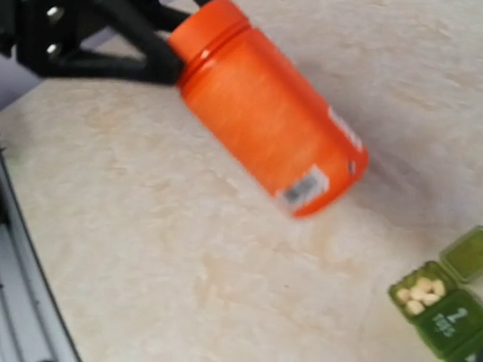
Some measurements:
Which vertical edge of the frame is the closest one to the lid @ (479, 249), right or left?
right
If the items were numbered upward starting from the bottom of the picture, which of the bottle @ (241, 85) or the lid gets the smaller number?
the lid
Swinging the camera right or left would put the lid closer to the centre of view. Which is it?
right
